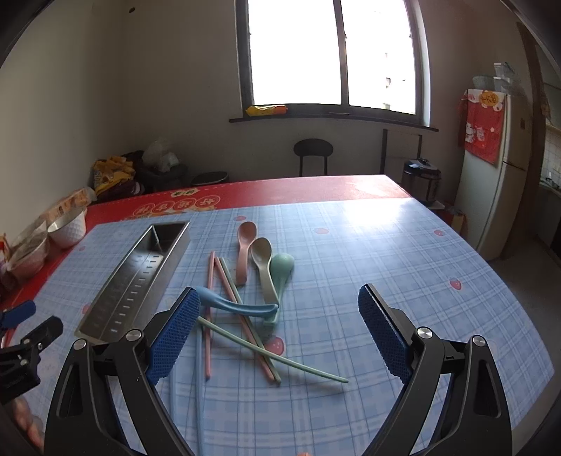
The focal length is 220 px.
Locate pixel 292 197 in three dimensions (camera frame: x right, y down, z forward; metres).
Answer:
(0.041, -0.092, 0.562)

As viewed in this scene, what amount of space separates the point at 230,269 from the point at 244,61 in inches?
54.47

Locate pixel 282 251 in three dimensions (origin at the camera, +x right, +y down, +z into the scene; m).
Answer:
(0.009, 0.031, 0.367)

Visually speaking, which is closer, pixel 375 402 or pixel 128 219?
pixel 375 402

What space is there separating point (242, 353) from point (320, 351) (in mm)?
85

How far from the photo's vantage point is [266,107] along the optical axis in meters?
1.189

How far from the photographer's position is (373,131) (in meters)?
1.275

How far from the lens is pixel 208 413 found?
14.7cm

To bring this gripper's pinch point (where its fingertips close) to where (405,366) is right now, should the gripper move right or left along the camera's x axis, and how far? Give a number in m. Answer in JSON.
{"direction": "right", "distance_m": 0.045}

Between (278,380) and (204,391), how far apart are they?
77mm

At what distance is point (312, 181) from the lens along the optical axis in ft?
2.162

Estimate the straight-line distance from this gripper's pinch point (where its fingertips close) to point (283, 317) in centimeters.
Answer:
14.0

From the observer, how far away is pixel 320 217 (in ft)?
1.521

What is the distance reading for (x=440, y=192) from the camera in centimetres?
148.3

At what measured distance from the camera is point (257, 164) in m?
1.358

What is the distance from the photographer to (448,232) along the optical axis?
37.0 centimetres

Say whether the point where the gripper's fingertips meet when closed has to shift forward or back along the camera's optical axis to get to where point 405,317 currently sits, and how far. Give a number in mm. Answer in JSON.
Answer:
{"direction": "back", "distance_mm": 52}

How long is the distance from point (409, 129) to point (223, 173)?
1.381m

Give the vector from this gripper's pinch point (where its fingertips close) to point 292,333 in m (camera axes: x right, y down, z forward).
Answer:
(0.018, 0.079, 0.102)

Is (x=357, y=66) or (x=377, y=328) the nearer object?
(x=377, y=328)

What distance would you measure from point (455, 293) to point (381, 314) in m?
0.280

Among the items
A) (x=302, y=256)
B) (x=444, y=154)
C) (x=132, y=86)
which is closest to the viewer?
(x=302, y=256)

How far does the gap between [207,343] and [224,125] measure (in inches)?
51.52

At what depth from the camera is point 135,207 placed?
603 mm

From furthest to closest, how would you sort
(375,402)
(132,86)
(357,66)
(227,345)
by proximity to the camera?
1. (357,66)
2. (132,86)
3. (227,345)
4. (375,402)

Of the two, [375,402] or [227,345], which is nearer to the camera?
[375,402]

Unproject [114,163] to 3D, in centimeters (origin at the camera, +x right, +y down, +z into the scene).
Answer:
(-89.4, -38.0, 89.9)
